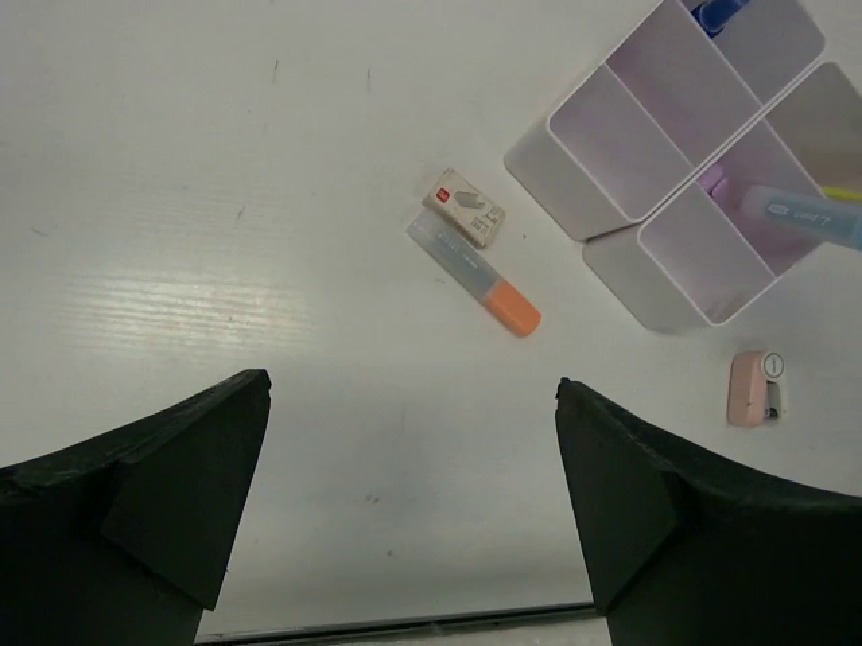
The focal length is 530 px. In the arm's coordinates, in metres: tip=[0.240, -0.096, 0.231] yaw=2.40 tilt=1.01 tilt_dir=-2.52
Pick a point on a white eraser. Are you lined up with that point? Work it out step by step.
White eraser: pixel (453, 198)
Going straight down, the gripper lands at: (322, 382)
Gap right in the picture: about 0.086 m
Gap up in the picture: about 0.130 m
Picture right, in the arm's axes = (cos(yaw), sin(yaw)) = (cos(2.40), sin(2.40)) = (-0.737, 0.675)
Picture up, in the arm's axes = (-sin(yaw), cos(yaw)) = (-0.675, -0.737)
Move = gap right * picture right + gap up * picture up = 0.086 * (-0.737, 0.675) + 0.130 * (-0.675, -0.737) = (-0.151, -0.038) m
New position = tip + move = (0.240, -0.096) + (-0.151, -0.038) = (0.089, -0.134) m
Distance to move = sqrt((-0.151)^2 + (-0.038)^2) = 0.156 m
Lined up (within 0.02 m)? 0.156 >= 0.02, so no
